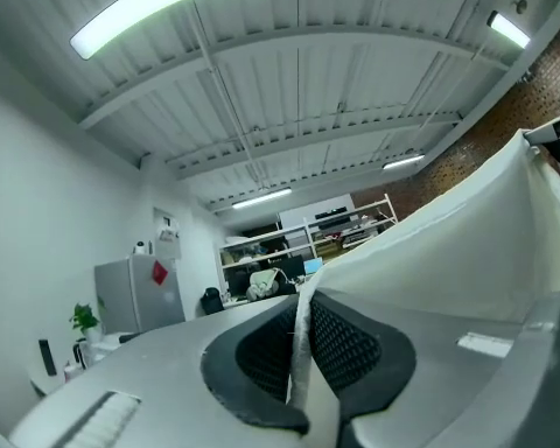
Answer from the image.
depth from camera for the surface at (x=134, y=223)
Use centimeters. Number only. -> 163
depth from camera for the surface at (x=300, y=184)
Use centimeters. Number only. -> 370
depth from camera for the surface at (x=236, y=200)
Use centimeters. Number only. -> 378
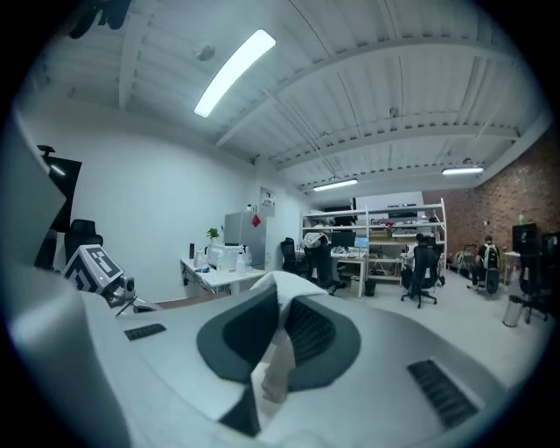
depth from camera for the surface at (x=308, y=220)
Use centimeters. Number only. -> 400
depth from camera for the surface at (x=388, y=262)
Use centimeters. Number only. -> 248
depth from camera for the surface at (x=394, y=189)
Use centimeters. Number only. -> 290
